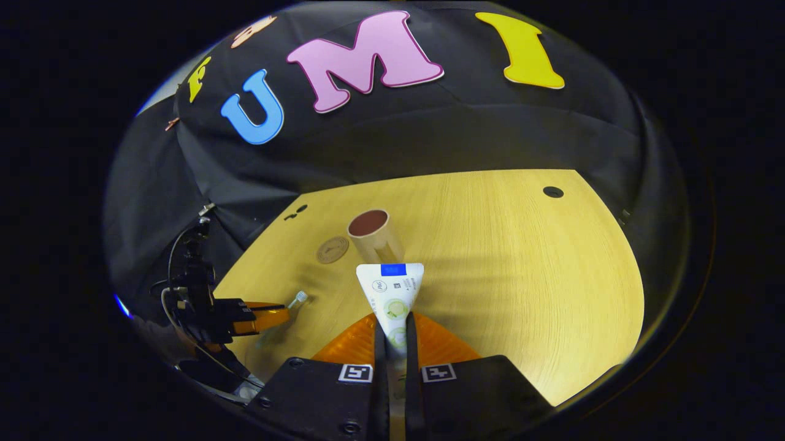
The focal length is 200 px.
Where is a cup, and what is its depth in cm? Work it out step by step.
Pixel: (377, 242)
Opposite edges: (357, 248), (394, 232)
Size in pixels = √((394 - 357)² + (248 - 232)²) = 40 px
Real size ≈ 6.7 cm
Depth = focal length × real size / size in pixels = 200 × 6.7 / 40 = 33.5 cm
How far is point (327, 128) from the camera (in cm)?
50.5
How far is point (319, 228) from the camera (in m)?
0.567
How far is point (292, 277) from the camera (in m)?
0.418
